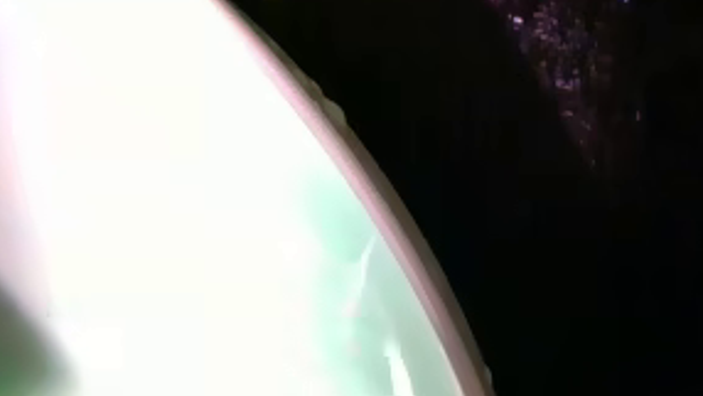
What's the z-distance of the spot at (276, 1) from the camera? (in meters)
0.097 m

How far is the spot at (360, 215) from where the picture was taken? (in meters)
0.094 m

For the log: distance between the spot at (254, 234) and the spot at (510, 20)? (in meters)
0.040 m

